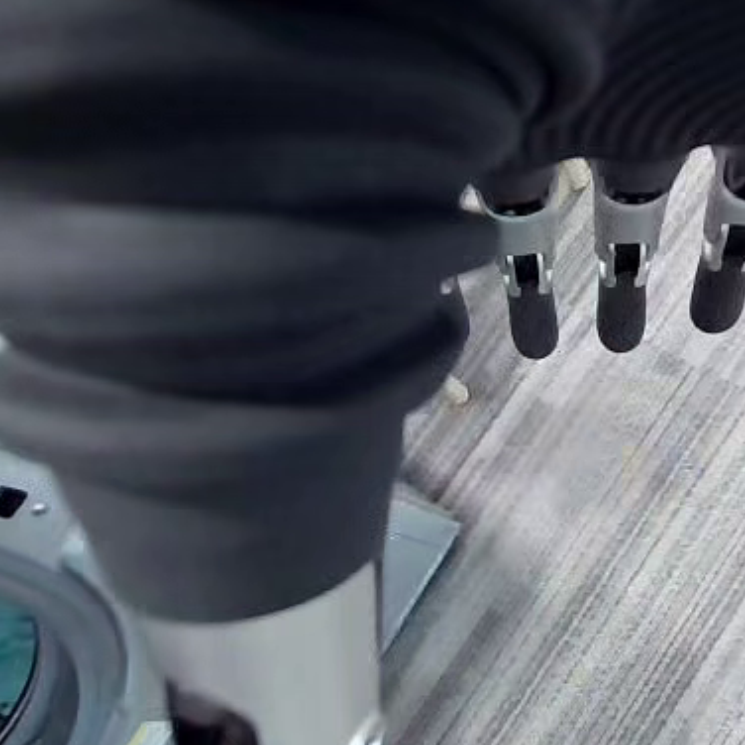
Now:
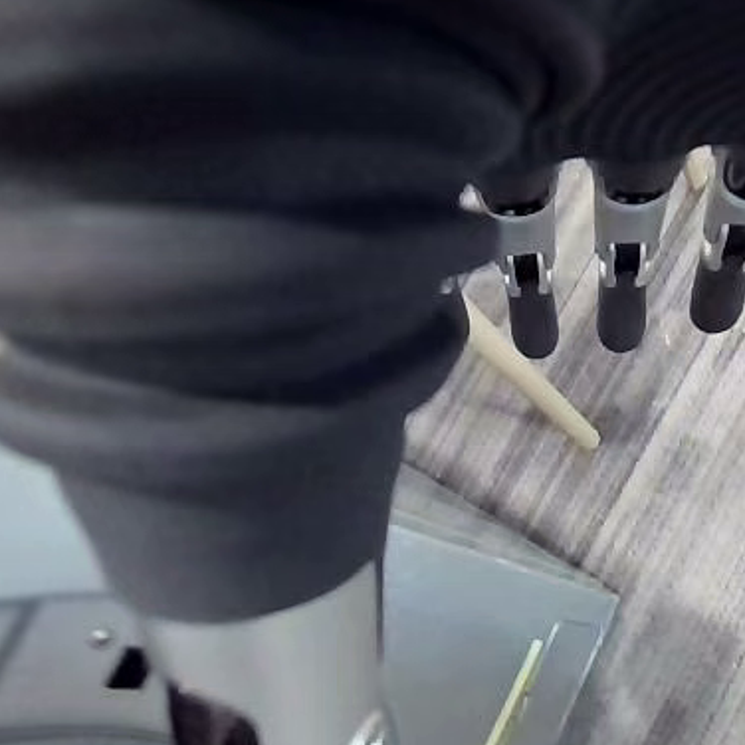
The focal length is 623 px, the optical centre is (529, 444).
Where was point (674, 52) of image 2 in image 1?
on the gripper
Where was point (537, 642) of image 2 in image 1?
hidden
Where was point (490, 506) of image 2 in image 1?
hidden
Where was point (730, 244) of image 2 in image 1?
on the gripper
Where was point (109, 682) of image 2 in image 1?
out of view
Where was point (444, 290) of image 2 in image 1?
on the gripper
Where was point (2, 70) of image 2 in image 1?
on the gripper
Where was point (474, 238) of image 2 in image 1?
on the gripper
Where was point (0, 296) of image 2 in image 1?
on the gripper
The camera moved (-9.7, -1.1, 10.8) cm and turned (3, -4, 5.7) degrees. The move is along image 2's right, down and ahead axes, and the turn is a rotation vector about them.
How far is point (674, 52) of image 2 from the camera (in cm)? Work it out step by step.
In image 1: it moves with the camera, so can't triangulate
Depth by eye ≈ 6.8 cm
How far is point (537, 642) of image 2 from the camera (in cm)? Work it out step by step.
In image 1: hidden, so can't triangulate
Depth by eye ≈ 45.7 cm
